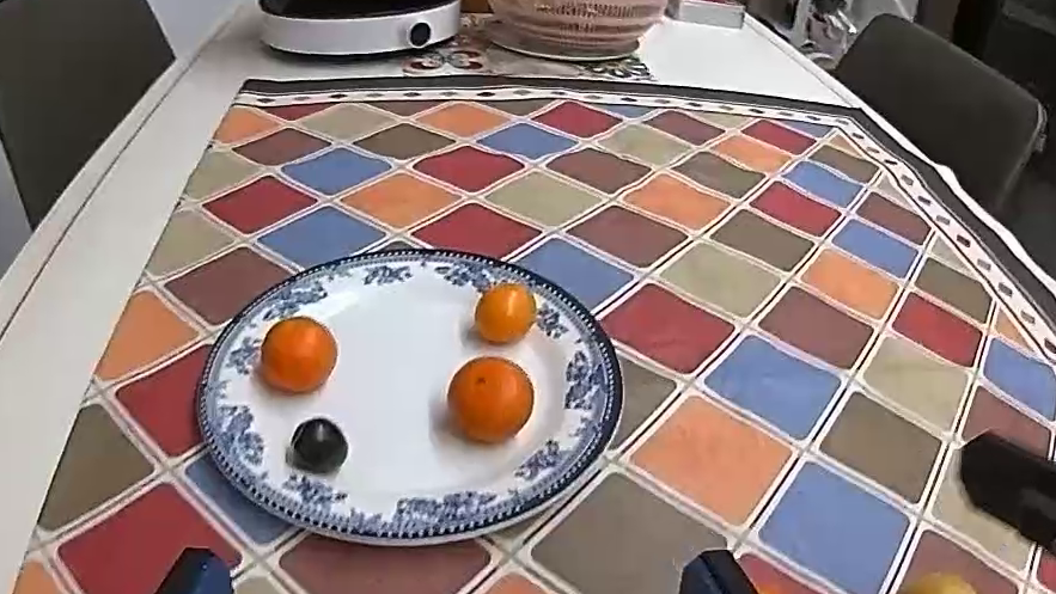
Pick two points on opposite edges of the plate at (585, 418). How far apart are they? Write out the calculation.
True size: about 21.6 cm
Opposite edges: (195, 396), (622, 396)
Size in the image = 622 - 195 = 427 px
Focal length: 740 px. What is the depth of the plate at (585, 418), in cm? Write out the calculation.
Distance from the camera = focal length * true size / size in the image = 740 * 21.6 / 427 = 37.4 cm
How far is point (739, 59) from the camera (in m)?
0.875
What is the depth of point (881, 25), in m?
0.815
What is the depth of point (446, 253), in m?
0.454
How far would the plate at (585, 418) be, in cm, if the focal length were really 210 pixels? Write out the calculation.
Distance from the camera = focal length * true size / size in the image = 210 * 21.6 / 427 = 10.6 cm
